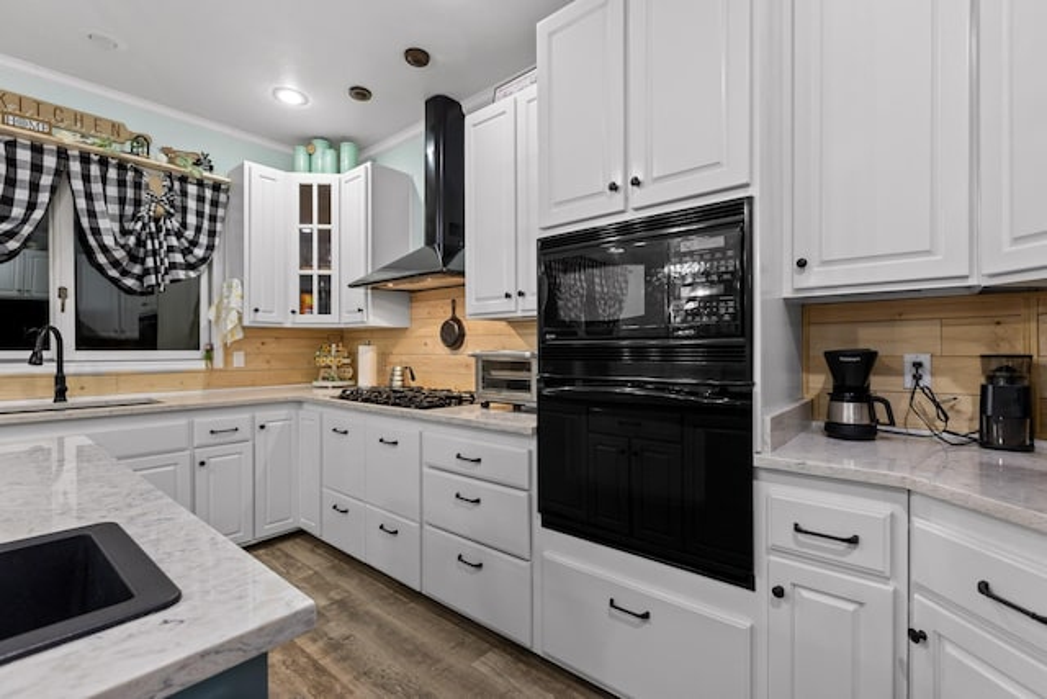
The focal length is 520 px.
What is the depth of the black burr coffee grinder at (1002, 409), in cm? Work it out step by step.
Edges: (1006, 354), (1006, 451)
Real size: about 26.5 cm
Size in the image = 451 - 354 = 97 px
Distance from the camera = focal length * real size / size in the image = 520 * 26.5 / 97 = 142.1 cm
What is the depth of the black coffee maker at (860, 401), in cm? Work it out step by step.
Edges: (860, 348), (860, 440)
Real size: about 28.7 cm
Size in the image = 440 - 348 = 92 px
Distance from the camera = focal length * real size / size in the image = 520 * 28.7 / 92 = 162.2 cm
